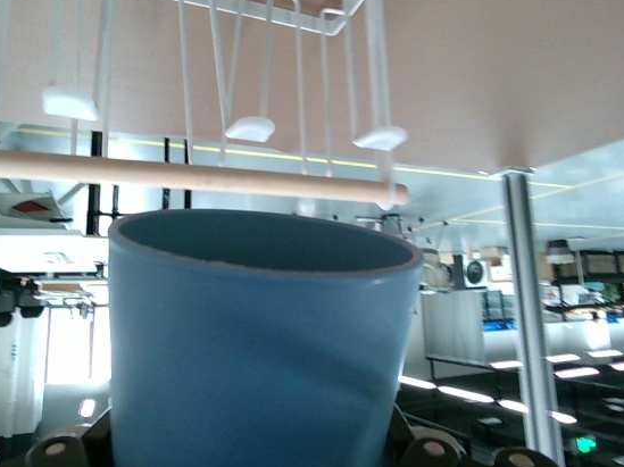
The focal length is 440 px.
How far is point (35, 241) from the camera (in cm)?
163.3
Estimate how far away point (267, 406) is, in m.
0.084
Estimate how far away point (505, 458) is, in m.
0.101
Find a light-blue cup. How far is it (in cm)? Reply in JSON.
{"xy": [263, 344], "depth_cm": 8.0}
